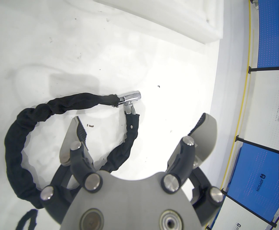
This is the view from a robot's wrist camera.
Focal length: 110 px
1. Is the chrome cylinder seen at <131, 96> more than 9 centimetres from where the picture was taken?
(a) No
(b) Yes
(b) Yes
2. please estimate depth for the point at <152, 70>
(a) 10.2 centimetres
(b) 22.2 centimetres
(b) 22.2 centimetres
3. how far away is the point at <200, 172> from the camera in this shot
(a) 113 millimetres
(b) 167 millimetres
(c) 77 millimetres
(c) 77 millimetres
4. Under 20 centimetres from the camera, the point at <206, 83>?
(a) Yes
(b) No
(b) No
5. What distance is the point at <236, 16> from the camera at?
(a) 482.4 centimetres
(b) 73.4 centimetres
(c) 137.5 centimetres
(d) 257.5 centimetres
(c) 137.5 centimetres
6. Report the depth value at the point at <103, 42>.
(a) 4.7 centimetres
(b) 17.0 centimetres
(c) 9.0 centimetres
(b) 17.0 centimetres
